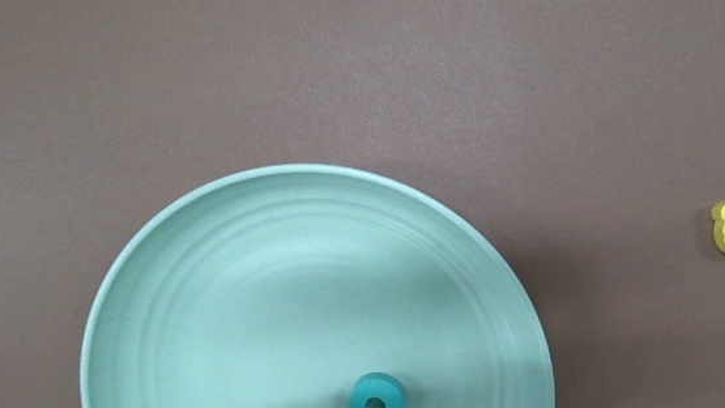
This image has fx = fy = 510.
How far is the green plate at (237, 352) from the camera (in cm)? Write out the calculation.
True size: about 19.4 cm
Opposite edges: (80, 375), (553, 375)
Apparent size = 553 - 80 = 473 px
Depth = focal length * true size / apparent size = 510 * 19.4 / 473 = 20.9 cm
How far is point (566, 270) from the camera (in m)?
0.220
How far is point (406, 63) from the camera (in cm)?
20.8
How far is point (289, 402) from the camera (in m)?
0.231
